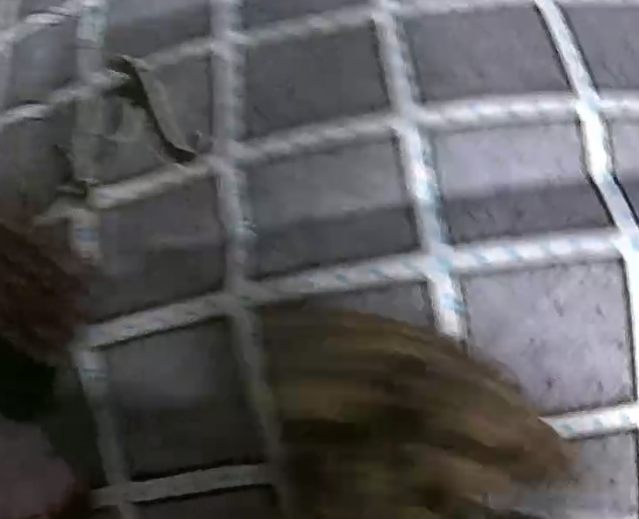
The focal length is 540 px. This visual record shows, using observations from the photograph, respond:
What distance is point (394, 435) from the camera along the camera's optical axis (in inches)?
4.04

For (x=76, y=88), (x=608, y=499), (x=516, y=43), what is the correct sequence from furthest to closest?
(x=76, y=88) > (x=516, y=43) > (x=608, y=499)

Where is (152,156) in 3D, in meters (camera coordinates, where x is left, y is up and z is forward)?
(0.045, 0.029, 0.139)

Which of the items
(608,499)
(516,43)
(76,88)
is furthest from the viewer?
(76,88)

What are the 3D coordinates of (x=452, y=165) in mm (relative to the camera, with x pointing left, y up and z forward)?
(-30, 23, 123)

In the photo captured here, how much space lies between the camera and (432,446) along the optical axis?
100 millimetres

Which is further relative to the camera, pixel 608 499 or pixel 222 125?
pixel 222 125

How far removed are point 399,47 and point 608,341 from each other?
3.51 inches

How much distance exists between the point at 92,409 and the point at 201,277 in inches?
1.83

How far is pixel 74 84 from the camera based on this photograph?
0.151 metres

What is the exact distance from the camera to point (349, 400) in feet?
0.363

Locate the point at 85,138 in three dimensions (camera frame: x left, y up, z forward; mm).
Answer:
(68, 39, 146)

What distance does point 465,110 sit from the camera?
12.5 centimetres

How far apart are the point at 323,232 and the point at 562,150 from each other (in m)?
0.060

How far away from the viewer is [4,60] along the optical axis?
163 mm

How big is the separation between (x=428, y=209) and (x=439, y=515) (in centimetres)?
6.7

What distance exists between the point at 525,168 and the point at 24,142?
14.5 centimetres

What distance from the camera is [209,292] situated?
12.9 cm

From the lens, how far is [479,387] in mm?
107

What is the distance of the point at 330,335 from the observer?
0.120 meters

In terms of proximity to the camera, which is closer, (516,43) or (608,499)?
(608,499)

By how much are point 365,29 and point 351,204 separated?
5.0cm

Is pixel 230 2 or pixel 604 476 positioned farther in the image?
pixel 230 2
